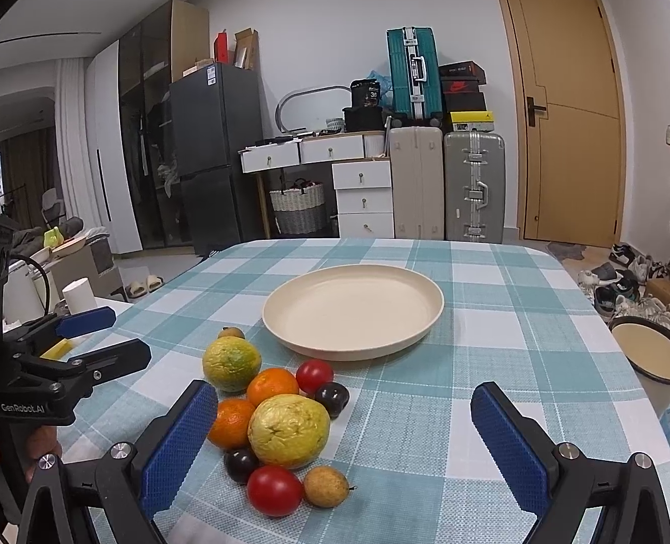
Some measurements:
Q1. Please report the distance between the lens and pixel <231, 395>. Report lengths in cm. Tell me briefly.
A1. The depth of pixel <231, 395> is 28.1 centimetres.

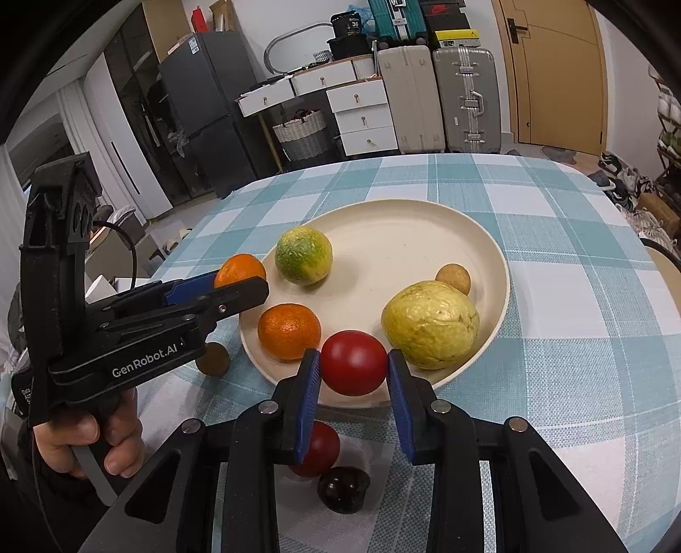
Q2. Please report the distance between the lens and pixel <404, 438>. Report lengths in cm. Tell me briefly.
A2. The depth of pixel <404, 438> is 7.4 centimetres.

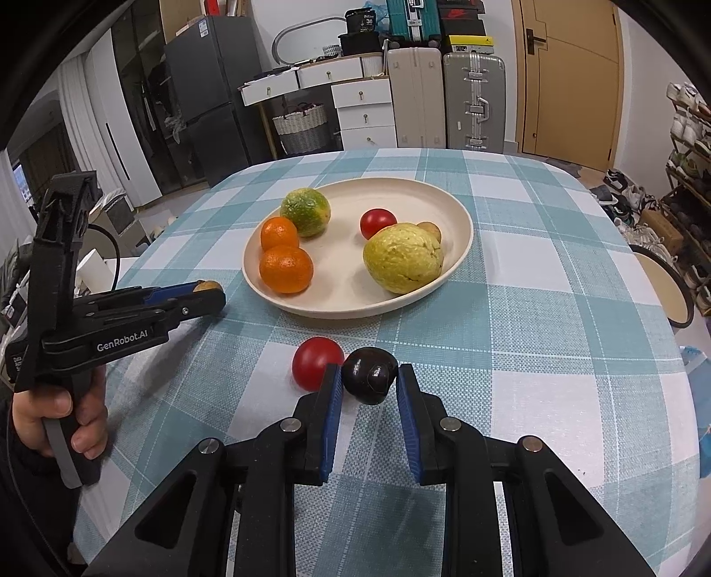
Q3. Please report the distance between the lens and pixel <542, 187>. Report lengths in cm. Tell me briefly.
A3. The depth of pixel <542, 187> is 36.0 centimetres.

